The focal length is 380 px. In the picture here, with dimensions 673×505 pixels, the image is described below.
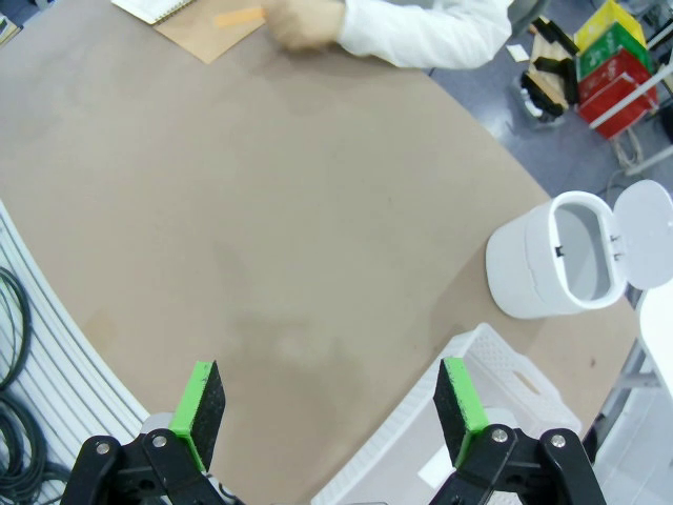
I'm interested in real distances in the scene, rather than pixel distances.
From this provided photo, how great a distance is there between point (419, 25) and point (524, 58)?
71.59 inches

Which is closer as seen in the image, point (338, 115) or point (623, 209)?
point (623, 209)

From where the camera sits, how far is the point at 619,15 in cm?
145.2

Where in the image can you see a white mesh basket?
(421, 442)

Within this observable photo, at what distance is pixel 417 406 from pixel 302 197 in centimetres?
27.3

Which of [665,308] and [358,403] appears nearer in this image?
[358,403]

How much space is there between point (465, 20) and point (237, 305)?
0.51 m

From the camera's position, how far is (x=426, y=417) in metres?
0.43

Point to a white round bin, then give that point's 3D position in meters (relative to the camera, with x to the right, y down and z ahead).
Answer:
[557,263], at (0.225, 0.003, 0.349)

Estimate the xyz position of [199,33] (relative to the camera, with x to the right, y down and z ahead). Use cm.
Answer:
(-21.2, -34.7, 48.5)

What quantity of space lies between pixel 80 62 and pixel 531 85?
1848 mm

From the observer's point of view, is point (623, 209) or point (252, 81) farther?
point (252, 81)

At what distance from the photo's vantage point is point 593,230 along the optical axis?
0.41m

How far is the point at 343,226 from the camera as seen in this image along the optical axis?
45.9 cm

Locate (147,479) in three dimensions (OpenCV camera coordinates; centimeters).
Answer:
(-5.0, 5.8, 8.1)

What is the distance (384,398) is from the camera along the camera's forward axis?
1.393 ft

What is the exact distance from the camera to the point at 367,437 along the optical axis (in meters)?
0.41

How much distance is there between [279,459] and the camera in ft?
1.28

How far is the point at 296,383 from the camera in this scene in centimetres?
41.2
